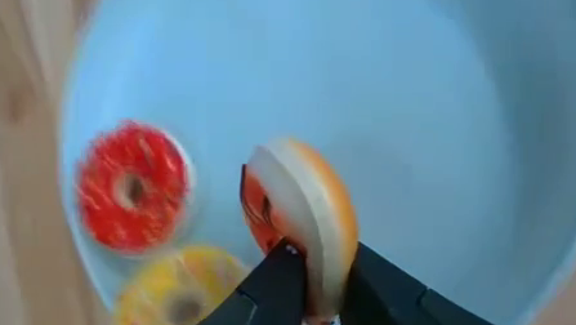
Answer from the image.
> I'd like the distance from the camera to the light-blue plate located at 482,99. Answer in a sentence.
The light-blue plate located at 482,99 sits about 130 mm away.
> how far away is the small orange donut located at 308,236 from the camera in this shot
Answer in a sentence.
The depth is 90 mm.
> What is the distance between the camera and the red donut located at 134,186? Tell me briefly.
154 mm or so.
> Which object lies further away from the lens, pixel 331,249 or the yellow donut located at 175,295? Answer in a sentence.
The yellow donut located at 175,295 is farther.
> Which has the larger distance to the camera, pixel 396,305 or pixel 75,194? Answer in a sentence.
It's pixel 75,194.
> Quick one: how much further out is pixel 236,152 than pixel 433,285? Tell me briefly.
Something like 32 mm.
> Looking at this photo, would you say pixel 523,17 is nearer to the camera than pixel 214,225? True or false?
True
